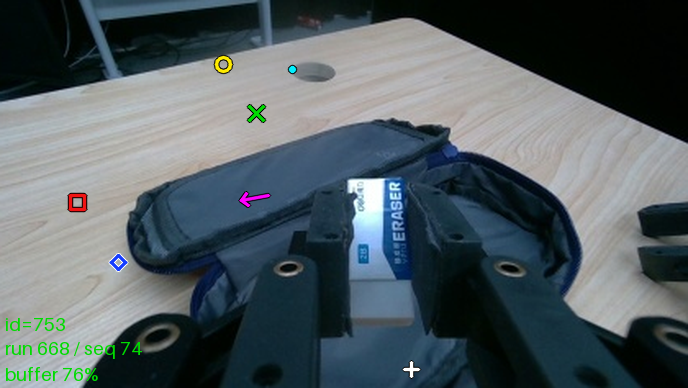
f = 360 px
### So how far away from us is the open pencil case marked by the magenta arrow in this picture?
roughly 21.3 centimetres

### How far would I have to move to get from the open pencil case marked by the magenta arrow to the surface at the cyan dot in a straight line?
roughly 24.5 centimetres

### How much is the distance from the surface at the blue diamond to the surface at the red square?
roughly 6.7 centimetres

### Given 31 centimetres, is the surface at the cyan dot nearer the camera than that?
no

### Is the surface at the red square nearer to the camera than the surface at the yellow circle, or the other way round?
the surface at the red square

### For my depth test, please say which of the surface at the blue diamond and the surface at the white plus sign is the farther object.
the surface at the blue diamond

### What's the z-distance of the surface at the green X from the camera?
roughly 34.0 centimetres

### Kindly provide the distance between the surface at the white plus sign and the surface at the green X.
roughly 26.2 centimetres

